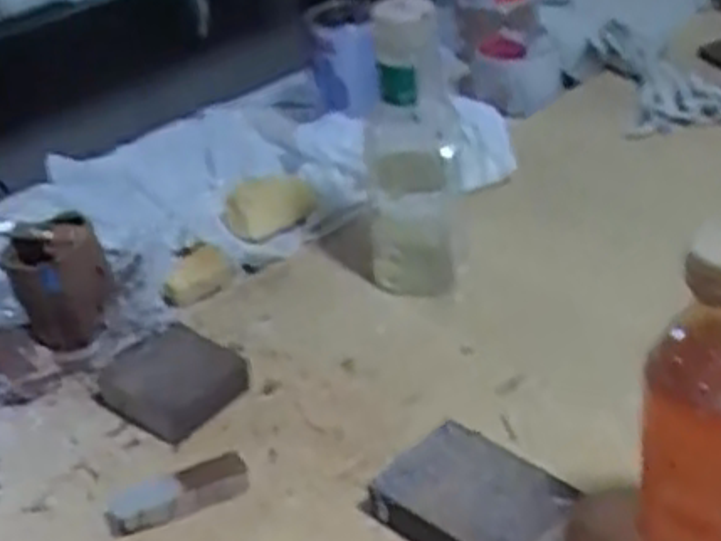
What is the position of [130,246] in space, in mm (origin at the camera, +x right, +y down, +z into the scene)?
(-175, -18, 809)

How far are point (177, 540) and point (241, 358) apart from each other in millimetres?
140

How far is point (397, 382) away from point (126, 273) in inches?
9.40

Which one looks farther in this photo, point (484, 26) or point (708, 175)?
point (484, 26)

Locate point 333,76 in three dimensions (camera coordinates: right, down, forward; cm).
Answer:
(-2.4, -17.6, 96.2)

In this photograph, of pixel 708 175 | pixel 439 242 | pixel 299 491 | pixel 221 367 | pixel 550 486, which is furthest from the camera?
pixel 708 175

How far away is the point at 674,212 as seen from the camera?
0.75 metres

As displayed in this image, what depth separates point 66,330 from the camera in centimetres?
74.8

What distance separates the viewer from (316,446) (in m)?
0.64

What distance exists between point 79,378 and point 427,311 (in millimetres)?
235

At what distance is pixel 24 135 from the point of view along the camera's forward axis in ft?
4.86

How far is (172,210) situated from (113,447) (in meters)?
0.25

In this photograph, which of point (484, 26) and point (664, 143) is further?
point (484, 26)

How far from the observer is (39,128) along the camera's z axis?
147.1 cm

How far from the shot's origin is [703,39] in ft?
3.42

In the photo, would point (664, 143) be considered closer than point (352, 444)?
No

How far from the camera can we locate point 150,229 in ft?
2.74

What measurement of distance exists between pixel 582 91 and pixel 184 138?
387mm

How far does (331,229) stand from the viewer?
836 millimetres

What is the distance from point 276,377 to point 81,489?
0.14m

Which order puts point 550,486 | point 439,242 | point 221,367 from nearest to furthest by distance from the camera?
point 550,486 → point 221,367 → point 439,242

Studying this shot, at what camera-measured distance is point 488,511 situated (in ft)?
1.78

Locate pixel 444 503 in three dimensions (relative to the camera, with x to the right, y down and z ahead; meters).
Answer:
(0.045, 0.124, 0.551)
